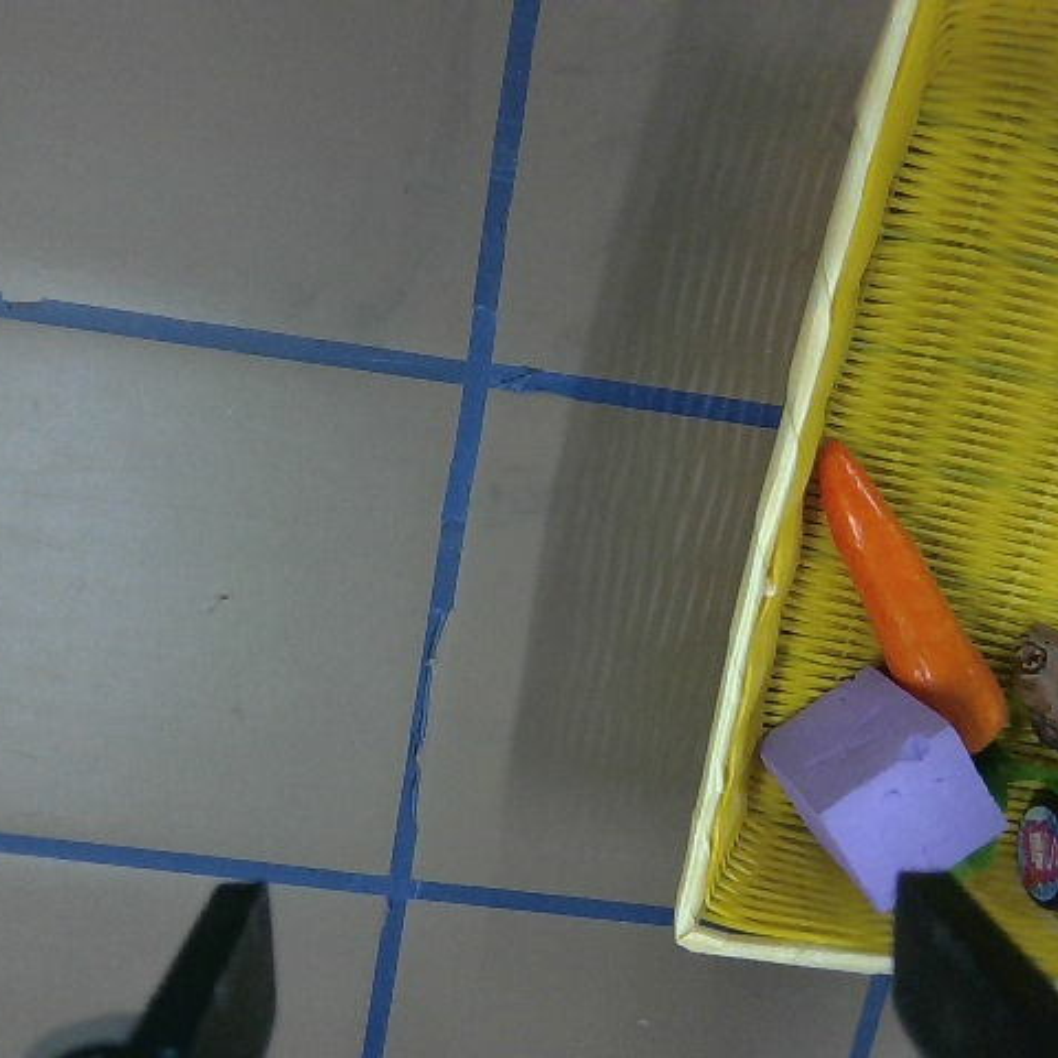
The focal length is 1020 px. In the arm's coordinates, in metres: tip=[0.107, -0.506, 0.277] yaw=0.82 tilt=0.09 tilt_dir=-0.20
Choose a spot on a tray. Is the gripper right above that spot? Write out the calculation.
Tray: pixel (957, 329)
Spot straight below the gripper: (503, 553)
Offset right in the image ~ 0.184 m
Offset up in the image ~ 0.089 m
Image right, in the arm's axes = (cos(yaw), sin(yaw)) = (cos(0.82), sin(0.82)) = (0.682, 0.731)
Image up, in the arm's axes = (-sin(yaw), cos(yaw)) = (-0.731, 0.682)
Move = offset right * image right + offset up * image up = 0.184 * (0.682, 0.731) + 0.089 * (-0.731, 0.682) = (0.060, 0.195) m
New position = tip + move = (0.107, -0.506) + (0.060, 0.195) = (0.167, -0.311) m
Length of the move = sqrt(0.060**2 + 0.195**2) = 0.204 m
Lined up (within 0.02 m)? 0.204 >= 0.02, so no
